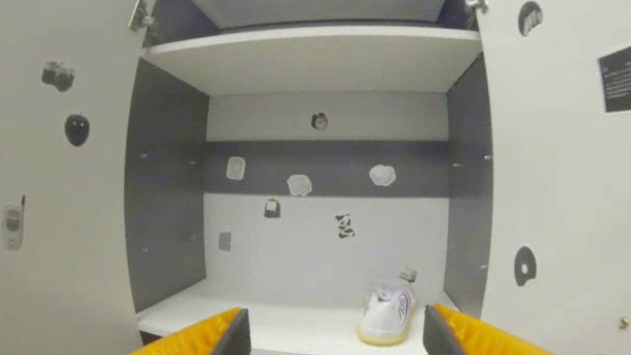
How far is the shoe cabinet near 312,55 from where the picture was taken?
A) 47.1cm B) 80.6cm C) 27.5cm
A
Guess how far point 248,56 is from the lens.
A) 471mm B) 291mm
A
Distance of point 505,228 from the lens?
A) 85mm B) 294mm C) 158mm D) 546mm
B
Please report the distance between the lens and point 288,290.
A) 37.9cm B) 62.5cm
B
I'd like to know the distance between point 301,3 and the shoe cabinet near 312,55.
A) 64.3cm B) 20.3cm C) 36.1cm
B
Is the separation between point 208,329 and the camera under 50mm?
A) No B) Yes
A
